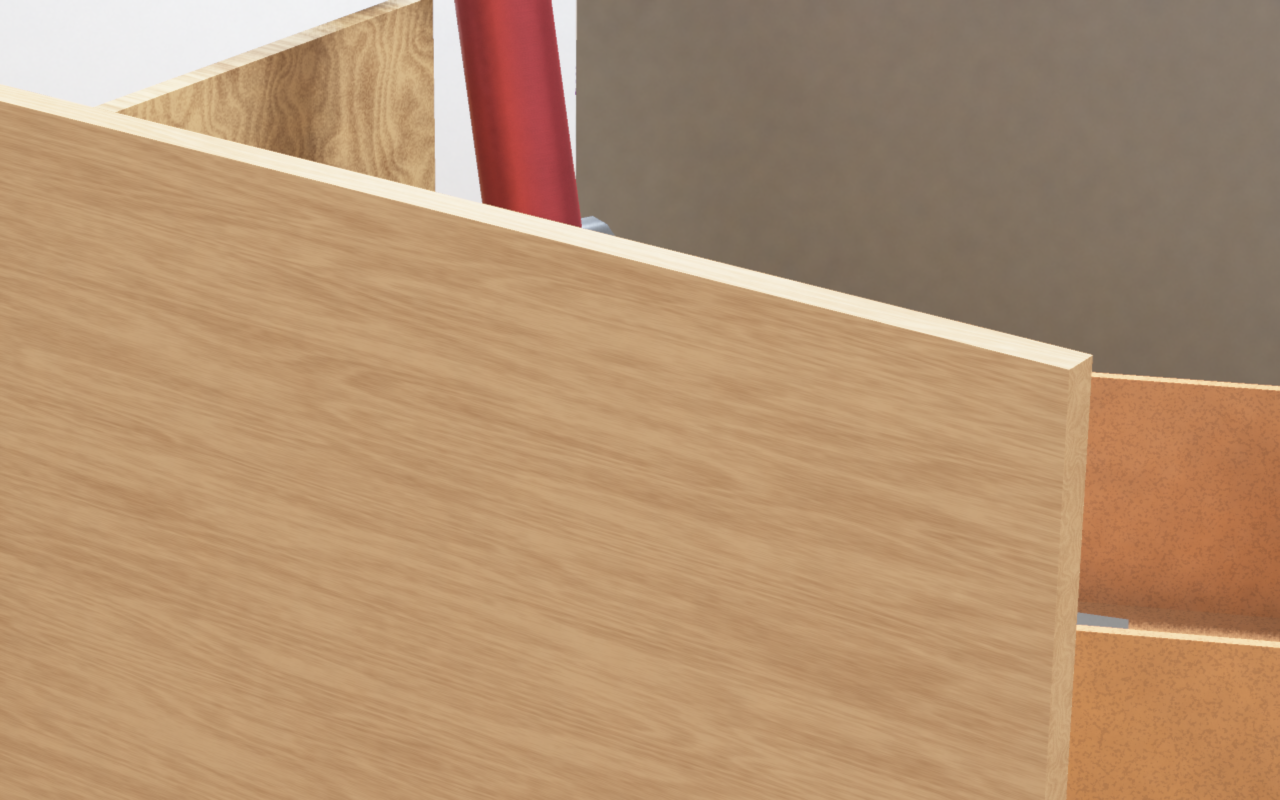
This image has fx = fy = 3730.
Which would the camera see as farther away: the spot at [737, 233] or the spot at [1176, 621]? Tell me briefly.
It would be the spot at [737, 233].
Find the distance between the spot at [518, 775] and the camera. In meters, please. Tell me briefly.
Close to 1.79 m.
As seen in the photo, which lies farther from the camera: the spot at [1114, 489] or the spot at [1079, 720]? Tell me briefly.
The spot at [1114, 489] is the more distant one.
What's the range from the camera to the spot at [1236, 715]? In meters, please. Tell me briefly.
Maybe 2.14 m.
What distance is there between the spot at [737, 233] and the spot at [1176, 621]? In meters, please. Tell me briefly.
Close to 0.63 m.
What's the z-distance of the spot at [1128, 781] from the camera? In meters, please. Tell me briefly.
2.17 m from the camera.
